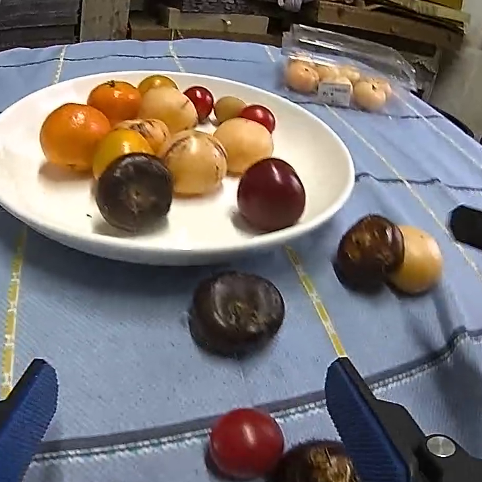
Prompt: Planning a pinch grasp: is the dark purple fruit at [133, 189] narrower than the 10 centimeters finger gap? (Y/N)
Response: Y

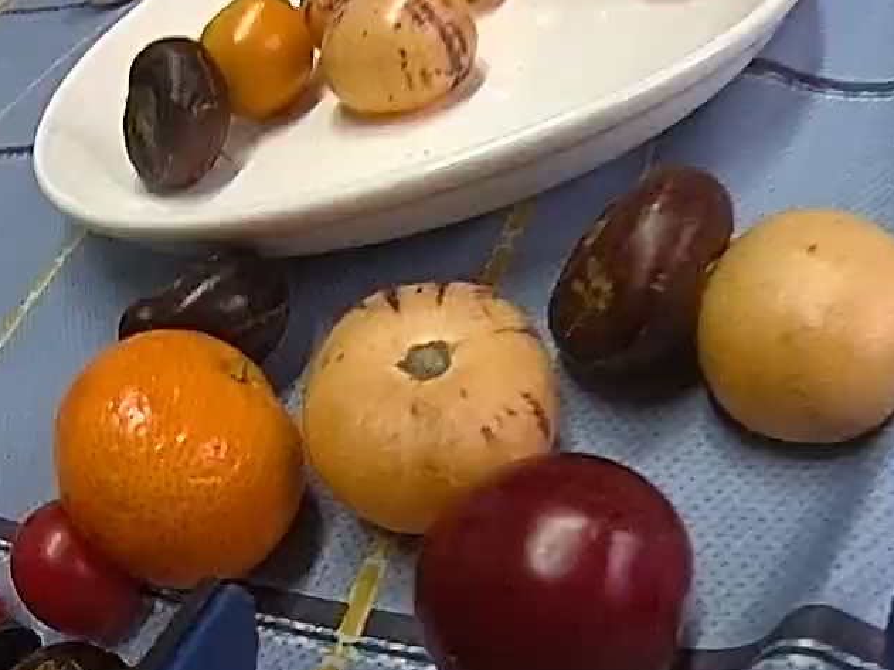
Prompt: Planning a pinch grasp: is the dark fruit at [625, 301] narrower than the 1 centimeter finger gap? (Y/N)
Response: N

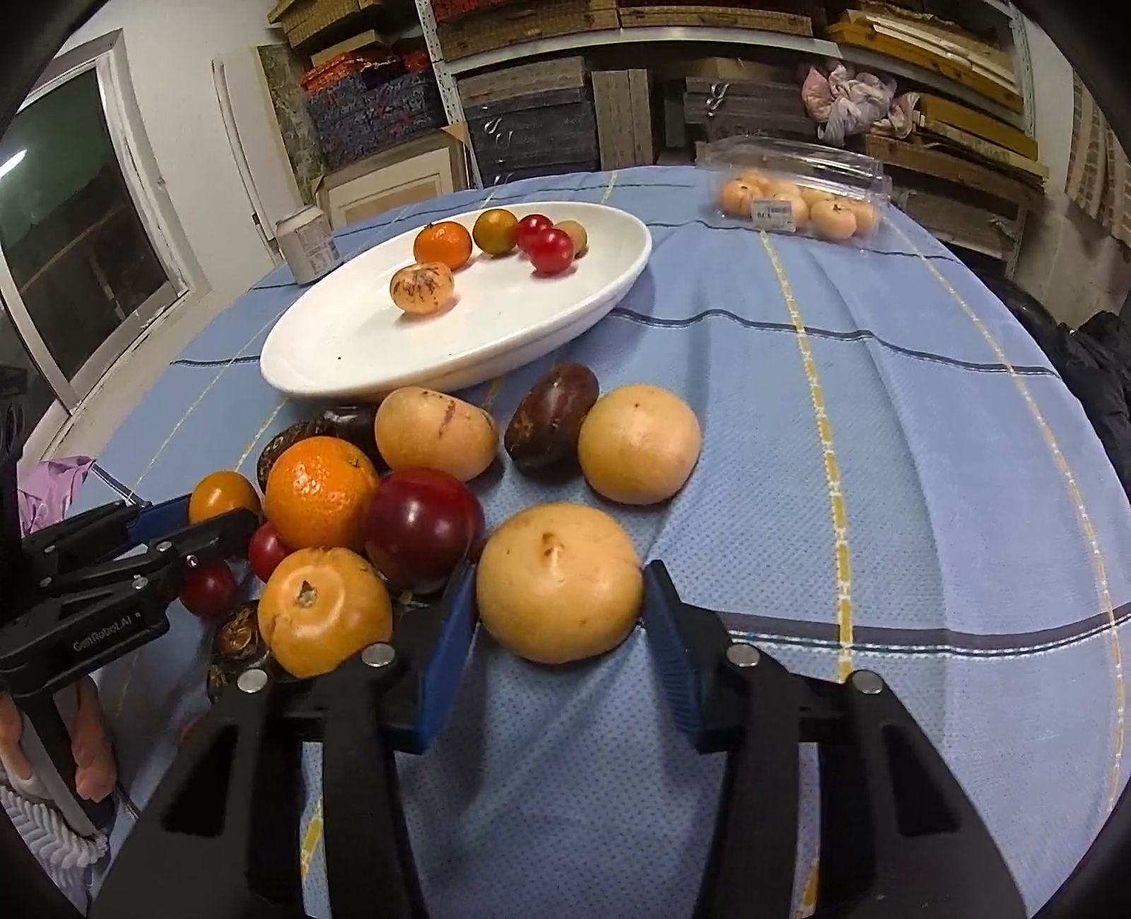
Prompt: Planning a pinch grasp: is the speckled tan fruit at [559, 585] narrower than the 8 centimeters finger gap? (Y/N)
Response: Y

